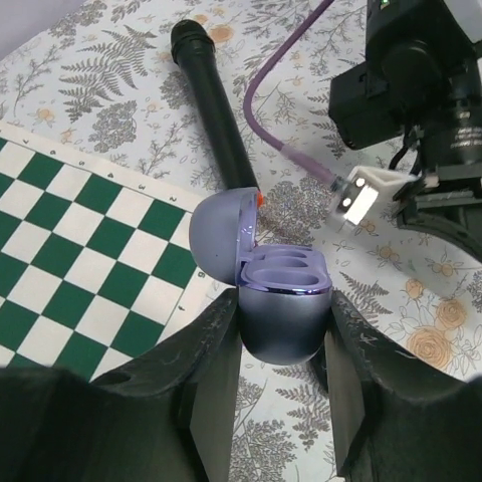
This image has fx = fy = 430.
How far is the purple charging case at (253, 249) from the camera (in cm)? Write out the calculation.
Real size ≈ 5.4 cm
Opposite edges: (220, 192), (315, 353)
Size in pixels = √((315 − 220)² + (353 − 192)²) = 187 px
Distance from the camera = focal length × real size ÷ size in pixels = 430 × 5.4 ÷ 187 = 12.4 cm
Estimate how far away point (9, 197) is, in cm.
44.1
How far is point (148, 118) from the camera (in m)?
0.484
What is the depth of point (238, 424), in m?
0.360
